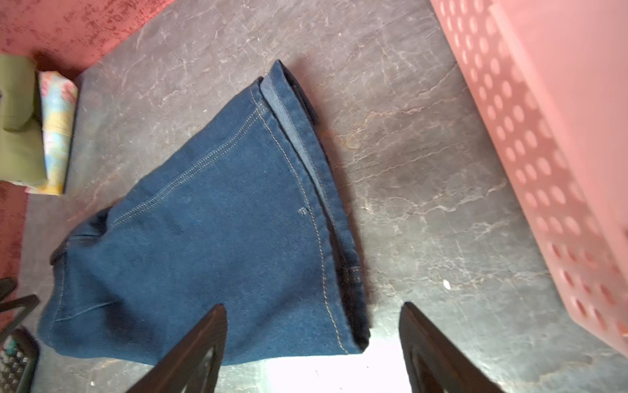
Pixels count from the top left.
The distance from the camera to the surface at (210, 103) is 30.4 cm.
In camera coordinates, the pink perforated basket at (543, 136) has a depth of 10.5 cm.
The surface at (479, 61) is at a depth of 14.5 cm.
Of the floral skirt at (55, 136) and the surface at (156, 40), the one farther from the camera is the floral skirt at (55, 136).
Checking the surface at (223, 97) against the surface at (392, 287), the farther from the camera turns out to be the surface at (223, 97).
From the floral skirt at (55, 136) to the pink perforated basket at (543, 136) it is 71.4 cm.
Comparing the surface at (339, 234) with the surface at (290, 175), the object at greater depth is the surface at (290, 175).
